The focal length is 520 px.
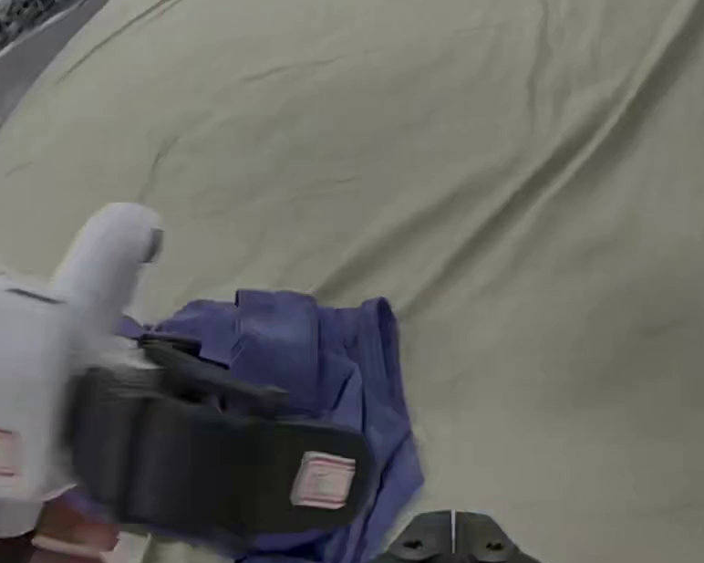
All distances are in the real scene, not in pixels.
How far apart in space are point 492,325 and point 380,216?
0.136 meters

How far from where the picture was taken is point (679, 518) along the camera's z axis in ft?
0.689

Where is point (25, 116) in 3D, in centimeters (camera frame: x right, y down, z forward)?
(-79.4, -38.4, 106.1)

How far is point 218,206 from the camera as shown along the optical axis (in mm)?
503

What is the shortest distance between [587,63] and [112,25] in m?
1.204

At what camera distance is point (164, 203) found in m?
0.550

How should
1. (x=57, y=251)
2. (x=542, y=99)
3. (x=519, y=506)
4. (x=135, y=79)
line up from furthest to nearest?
(x=135, y=79), (x=57, y=251), (x=542, y=99), (x=519, y=506)

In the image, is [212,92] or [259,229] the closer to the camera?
[259,229]

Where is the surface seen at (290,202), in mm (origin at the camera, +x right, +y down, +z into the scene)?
(-56, -70, 461)

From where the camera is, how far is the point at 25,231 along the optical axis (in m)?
0.698

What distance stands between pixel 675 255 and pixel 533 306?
0.101 meters

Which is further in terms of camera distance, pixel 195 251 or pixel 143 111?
pixel 143 111

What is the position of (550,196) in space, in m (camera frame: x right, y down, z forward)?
(0.141, -0.062, 0.350)

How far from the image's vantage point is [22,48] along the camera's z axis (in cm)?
493.5

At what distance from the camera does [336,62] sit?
1.870 ft

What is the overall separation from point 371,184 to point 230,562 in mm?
307

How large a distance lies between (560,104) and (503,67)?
82mm

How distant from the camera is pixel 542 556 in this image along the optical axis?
0.232 metres

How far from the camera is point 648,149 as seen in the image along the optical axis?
0.338 metres

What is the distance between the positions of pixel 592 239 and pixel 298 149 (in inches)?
11.75

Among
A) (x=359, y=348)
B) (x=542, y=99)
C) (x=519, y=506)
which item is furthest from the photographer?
(x=542, y=99)

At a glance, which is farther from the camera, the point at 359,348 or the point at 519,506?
the point at 359,348

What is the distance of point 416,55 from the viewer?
0.518 metres
